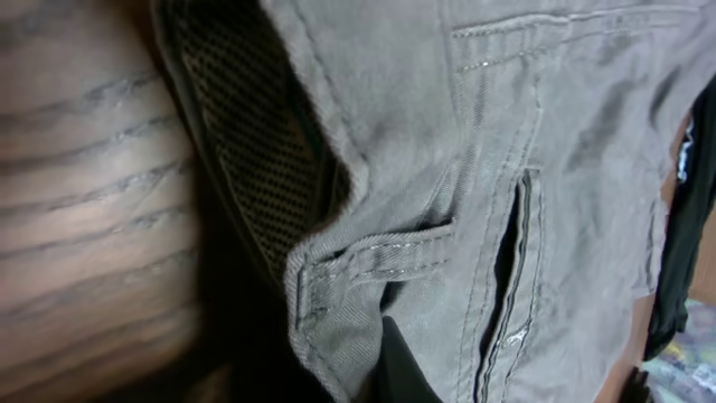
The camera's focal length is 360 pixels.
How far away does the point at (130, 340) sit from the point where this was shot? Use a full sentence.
The distance from the camera to the point at (130, 340) is 6.4 centimetres.
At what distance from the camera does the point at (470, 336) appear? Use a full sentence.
The distance between the lens and the point at (470, 336) is 15.4 centimetres.
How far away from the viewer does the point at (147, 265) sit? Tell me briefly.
The point at (147, 265) sits 6.3 centimetres from the camera.
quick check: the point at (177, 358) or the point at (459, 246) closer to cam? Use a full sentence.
Of the point at (177, 358) and the point at (459, 246), the one in front from the camera's view is the point at (177, 358).
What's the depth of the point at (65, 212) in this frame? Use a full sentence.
The z-distance from the camera to the point at (65, 212) is 5.4 centimetres.
